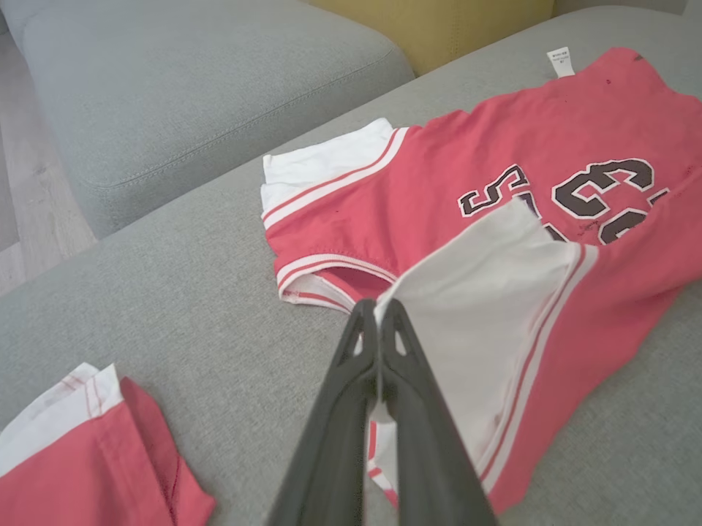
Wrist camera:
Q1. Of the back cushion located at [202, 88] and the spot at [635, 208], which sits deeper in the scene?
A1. the back cushion located at [202, 88]

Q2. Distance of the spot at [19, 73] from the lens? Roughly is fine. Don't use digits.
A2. one thousand eight hundred fifty-three millimetres

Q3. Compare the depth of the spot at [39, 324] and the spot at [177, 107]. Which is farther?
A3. the spot at [177, 107]

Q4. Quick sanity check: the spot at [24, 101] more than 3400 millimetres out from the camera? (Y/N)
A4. N

